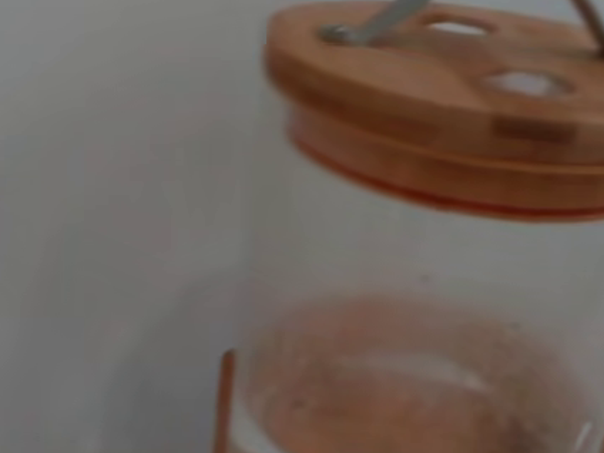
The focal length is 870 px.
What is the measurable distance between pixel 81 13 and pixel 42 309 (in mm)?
127

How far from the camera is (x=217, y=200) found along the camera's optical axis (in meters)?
0.41

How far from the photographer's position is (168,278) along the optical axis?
41.3cm

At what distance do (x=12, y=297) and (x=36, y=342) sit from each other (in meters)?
0.03

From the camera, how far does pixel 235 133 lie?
399 millimetres

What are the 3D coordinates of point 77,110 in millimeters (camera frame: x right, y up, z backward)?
(-88, 46, -346)

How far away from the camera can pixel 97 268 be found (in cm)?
38.5

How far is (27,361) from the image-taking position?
1.261 feet

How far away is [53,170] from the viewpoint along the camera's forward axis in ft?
1.15

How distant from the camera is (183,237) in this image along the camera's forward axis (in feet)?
1.34

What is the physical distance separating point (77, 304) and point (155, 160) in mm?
72

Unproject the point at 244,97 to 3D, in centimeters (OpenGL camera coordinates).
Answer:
(-2.6, 5.8, -39.3)

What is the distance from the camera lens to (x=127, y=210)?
0.38 metres

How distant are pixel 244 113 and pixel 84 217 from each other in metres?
0.09

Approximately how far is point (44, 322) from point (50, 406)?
0.05 meters

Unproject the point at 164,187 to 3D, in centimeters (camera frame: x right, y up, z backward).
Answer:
(-6.1, 1.7, -38.9)

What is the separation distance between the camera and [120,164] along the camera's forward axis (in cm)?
36.9

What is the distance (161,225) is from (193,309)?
0.06 meters
